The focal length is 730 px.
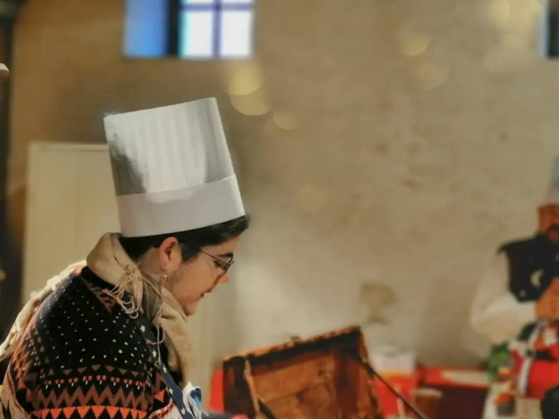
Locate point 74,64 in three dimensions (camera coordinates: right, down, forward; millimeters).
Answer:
(-511, -363, 1846)

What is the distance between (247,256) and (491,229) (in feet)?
2.03

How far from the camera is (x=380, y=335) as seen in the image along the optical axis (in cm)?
183

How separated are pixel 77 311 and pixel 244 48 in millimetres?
972

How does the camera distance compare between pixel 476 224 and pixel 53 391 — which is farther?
pixel 476 224

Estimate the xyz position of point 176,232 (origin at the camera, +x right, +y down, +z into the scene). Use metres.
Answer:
(-0.16, 0.04, 1.14)

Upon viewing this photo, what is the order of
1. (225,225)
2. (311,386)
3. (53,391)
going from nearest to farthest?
1. (53,391)
2. (225,225)
3. (311,386)

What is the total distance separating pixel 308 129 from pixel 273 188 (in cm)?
18

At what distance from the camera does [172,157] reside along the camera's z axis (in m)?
1.18

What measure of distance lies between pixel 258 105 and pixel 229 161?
2.06 ft

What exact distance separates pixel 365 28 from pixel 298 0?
18cm

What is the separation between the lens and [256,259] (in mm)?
1790

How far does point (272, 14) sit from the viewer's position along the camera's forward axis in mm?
1807

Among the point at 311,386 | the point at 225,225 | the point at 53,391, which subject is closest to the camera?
the point at 53,391

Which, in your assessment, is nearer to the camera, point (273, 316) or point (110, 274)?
point (110, 274)

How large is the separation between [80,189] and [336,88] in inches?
26.7

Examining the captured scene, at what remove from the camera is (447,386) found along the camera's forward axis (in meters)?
1.81

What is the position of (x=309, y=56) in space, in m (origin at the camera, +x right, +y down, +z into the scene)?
(0.08, -0.39, 1.85)

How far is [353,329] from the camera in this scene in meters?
1.78

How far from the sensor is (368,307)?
1.84 metres

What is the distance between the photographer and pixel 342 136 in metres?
1.86

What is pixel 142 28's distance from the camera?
1840 mm

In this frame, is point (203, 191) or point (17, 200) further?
point (17, 200)
